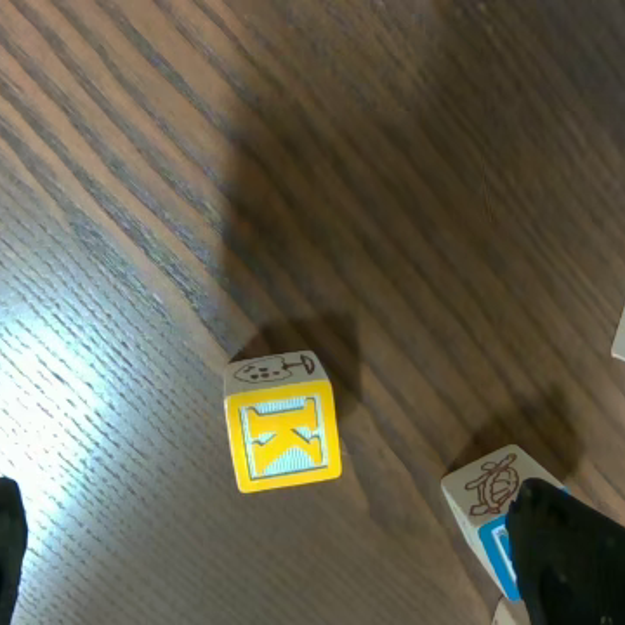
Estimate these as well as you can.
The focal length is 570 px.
Q: Can you tell how far the wooden cube at column 280, row 405 is from the camera?
A: Around 0.154 m.
Q: How wide does the wooden cube at column 280, row 405 measure?
A: Around 0.029 m.
Q: Let me check the distance from the white cube at column 480, row 486 to the wooden cube at column 280, row 405.
A: Around 0.079 m.
Q: distance from camera to the white cube at column 480, row 486?
A: Around 0.183 m.
